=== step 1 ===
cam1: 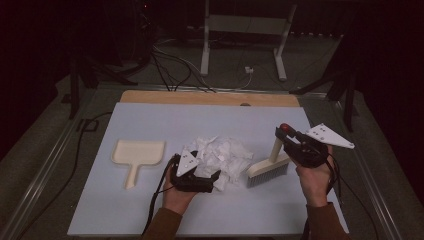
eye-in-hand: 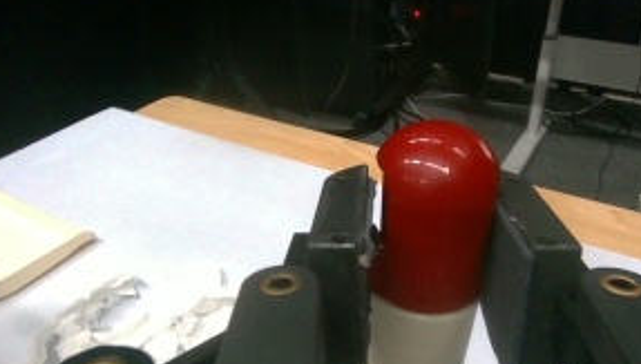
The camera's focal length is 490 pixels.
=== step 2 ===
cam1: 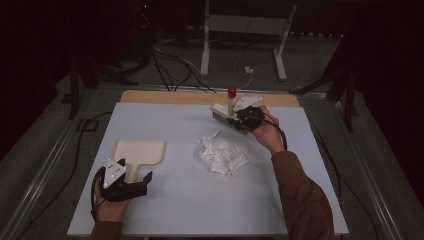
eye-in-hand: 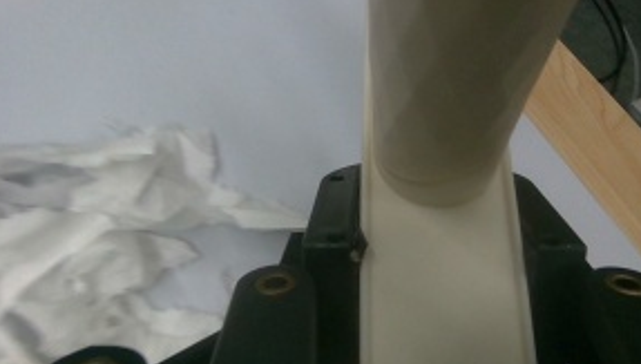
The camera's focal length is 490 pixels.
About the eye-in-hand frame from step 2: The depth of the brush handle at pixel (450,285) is 0.08 metres.
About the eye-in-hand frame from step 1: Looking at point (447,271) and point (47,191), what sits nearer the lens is point (447,271).
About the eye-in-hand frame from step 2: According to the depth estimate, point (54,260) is 0.18 metres from the camera.
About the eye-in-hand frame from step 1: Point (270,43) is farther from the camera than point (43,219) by 1.16 metres.
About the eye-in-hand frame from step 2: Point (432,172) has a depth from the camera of 0.08 metres.
